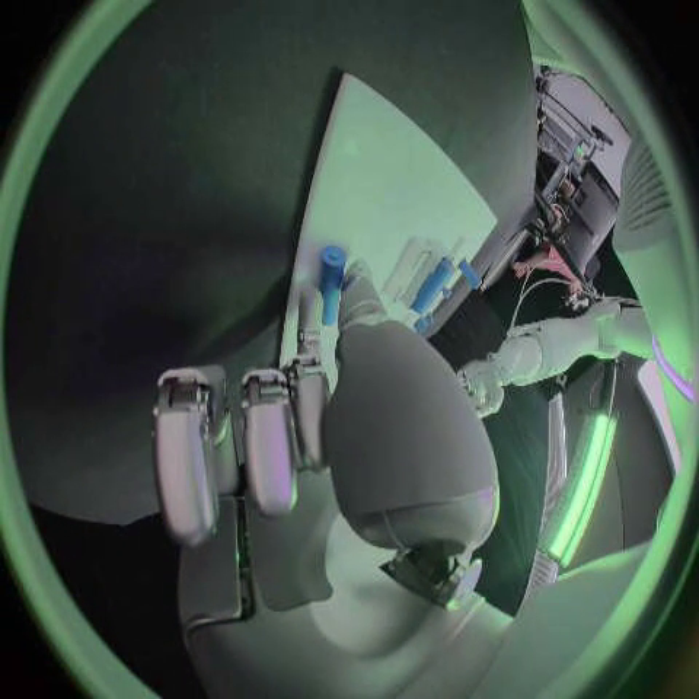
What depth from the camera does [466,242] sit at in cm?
24.4

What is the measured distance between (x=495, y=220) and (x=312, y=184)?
0.376 m

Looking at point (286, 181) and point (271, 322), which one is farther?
point (271, 322)

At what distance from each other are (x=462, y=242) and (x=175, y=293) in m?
0.309

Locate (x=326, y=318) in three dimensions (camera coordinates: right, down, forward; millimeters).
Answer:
(-12, -17, 134)

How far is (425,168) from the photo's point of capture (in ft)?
0.348

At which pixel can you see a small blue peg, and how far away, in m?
[331, 278], 0.108 m

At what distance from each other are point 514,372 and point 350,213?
442 mm

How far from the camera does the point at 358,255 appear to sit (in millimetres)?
134

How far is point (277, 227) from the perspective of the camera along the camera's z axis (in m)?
0.084

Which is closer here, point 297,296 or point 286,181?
point 286,181

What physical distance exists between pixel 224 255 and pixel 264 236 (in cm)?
2.0

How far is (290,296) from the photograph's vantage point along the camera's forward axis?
0.121 metres

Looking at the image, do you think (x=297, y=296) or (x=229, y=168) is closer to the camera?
(x=229, y=168)

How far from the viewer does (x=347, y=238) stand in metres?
0.115

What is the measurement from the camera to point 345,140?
69mm

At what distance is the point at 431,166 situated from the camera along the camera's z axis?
4.22 inches

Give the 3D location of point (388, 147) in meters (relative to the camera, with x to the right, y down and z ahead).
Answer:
(0.024, -0.087, 0.083)
